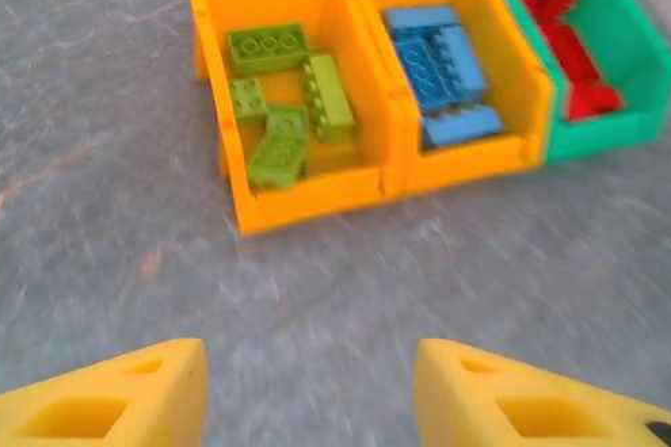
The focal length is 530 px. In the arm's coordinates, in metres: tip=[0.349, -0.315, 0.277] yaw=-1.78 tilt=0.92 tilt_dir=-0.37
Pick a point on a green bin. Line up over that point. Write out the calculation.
Green bin: at (617, 130)
Where the gripper would land: (229, 407)
Error right in the image ≈ 0.302 m
Error up in the image ≈ 0.204 m
Image right, in the arm's axes = (cos(yaw), sin(yaw)) = (cos(-1.78), sin(-1.78)) = (-0.208, -0.978)
Image up, in the arm's axes = (-sin(yaw), cos(yaw)) = (0.978, -0.208)
Move = error right × image right + error up × image up = 0.302 × (-0.208, -0.978) + 0.204 × (0.978, -0.208) = (0.137, -0.338) m
New position = tip + move = (0.349, -0.315) + (0.137, -0.338) = (0.486, -0.653) m
Distance to move = √(0.137² + (-0.338)²) = 0.365 m
Lined up before the move (within 0.02 m)? 0.365 ≥ 0.02, so no
